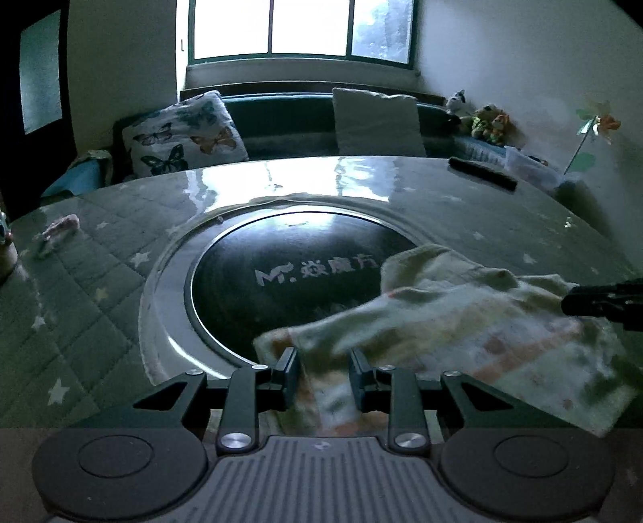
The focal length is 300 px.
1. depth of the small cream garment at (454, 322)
Roughly 7.4 in from the viewpoint.
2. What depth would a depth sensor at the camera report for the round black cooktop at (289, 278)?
Close to 10.3 in.
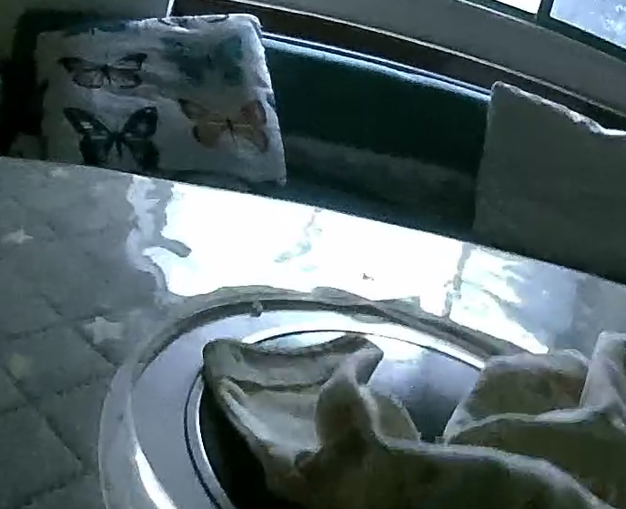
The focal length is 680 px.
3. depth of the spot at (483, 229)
Roughly 74.5 in from the viewpoint.
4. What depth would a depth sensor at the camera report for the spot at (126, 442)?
Close to 11.5 in.
